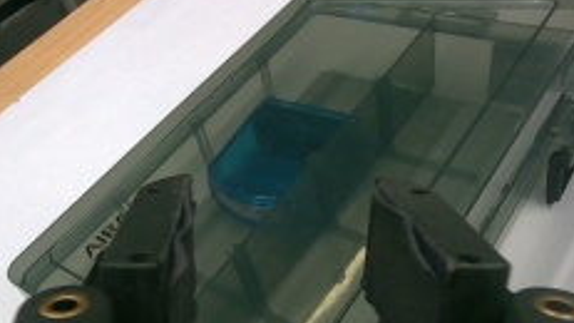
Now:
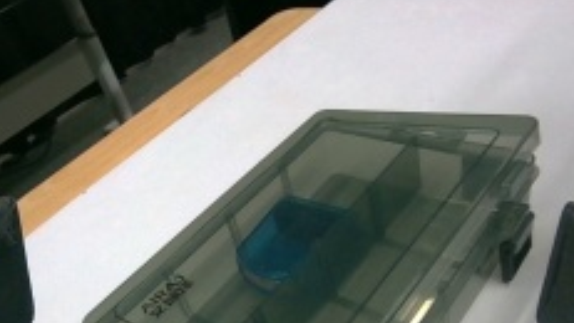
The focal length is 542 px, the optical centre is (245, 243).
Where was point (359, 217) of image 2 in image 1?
[364, 123]
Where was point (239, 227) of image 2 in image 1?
[210, 139]
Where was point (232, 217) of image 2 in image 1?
[200, 126]
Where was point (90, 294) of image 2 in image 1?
[26, 230]
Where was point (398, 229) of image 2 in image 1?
[409, 139]
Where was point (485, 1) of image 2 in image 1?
out of view
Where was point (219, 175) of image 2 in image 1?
[182, 76]
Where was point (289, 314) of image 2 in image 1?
[279, 251]
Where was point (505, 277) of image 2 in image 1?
[550, 197]
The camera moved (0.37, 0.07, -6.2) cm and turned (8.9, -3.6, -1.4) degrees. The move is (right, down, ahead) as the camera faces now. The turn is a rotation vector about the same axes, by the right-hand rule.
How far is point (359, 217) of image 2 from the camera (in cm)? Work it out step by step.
In image 1: (364, 123)
Lens distortion: small
Corrected for the turn = (364, 123) rotated by (-8.9, 3.6, 1.4) degrees = (399, 211)
Shift in x = 399 - 359 = 40 px
Pixels from centre = 399 - 245 = 154 px
Depth = (focal length * move right - pixels from centre * move ahead) / shift = (542 * 0.37 - 154 * (-6.2)) / 40 = (200.54 - (-954.8)) / 40 = 1155.34 / 40 = 28.9 cm
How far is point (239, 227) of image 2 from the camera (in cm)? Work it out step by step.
In image 1: (210, 139)
Lens distortion: small
Corrected for the turn = (210, 139) rotated by (-8.9, 3.6, 1.4) degrees = (246, 224)
Shift in x = 246 - 239 = 7 px, too small to triangulate
Depth by eye ~ 30.9 cm
